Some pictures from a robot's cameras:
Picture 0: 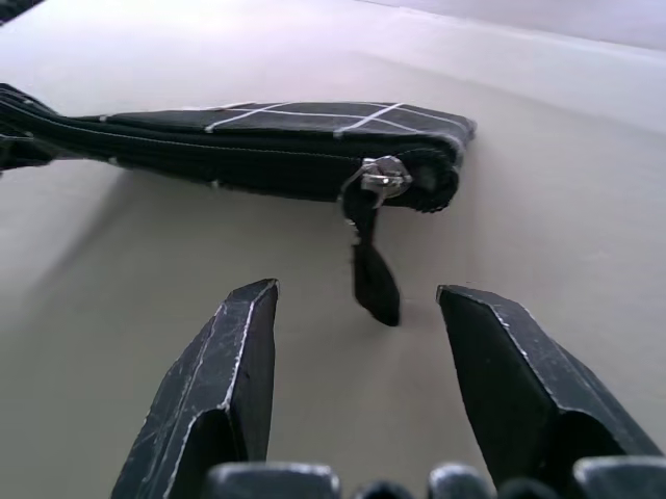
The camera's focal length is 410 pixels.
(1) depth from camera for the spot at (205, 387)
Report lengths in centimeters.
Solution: That's 6 cm.
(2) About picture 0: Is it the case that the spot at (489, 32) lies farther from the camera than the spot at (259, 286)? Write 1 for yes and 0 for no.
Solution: 1
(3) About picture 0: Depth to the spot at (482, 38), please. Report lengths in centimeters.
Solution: Around 23 cm.
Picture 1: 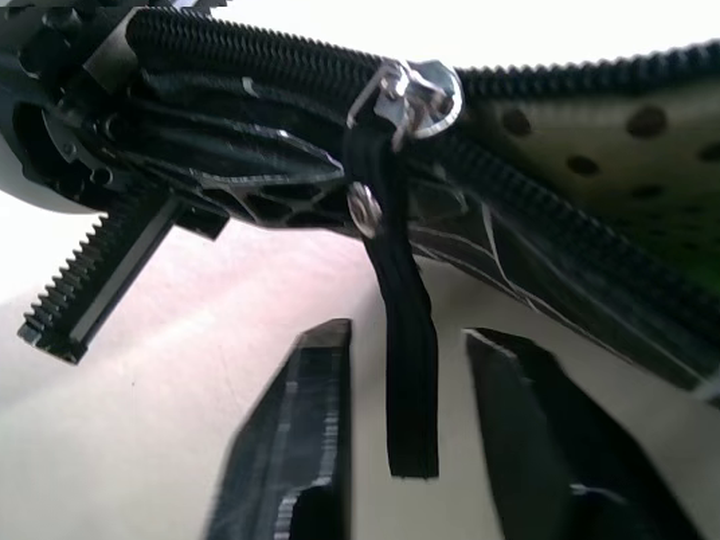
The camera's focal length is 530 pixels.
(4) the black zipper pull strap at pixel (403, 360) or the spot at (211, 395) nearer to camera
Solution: The black zipper pull strap at pixel (403, 360) is closest.
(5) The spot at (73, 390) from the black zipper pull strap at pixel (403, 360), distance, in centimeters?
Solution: Around 17 cm.
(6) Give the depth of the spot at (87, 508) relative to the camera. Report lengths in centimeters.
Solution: I'd estimate 17 cm.
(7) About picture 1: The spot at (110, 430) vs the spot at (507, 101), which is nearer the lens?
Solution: That would be the spot at (507, 101).
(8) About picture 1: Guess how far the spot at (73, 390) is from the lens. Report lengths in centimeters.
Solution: Roughly 21 cm.
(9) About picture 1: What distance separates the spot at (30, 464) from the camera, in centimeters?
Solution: It's about 19 cm away.
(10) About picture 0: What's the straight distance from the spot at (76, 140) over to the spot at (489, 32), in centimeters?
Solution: My estimate is 22 cm.
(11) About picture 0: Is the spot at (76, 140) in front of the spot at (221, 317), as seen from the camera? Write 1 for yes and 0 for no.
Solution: 0
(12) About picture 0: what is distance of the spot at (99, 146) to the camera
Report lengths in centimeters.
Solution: About 17 cm from the camera.
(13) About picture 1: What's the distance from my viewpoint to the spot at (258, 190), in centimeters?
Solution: Depth: 9 cm.
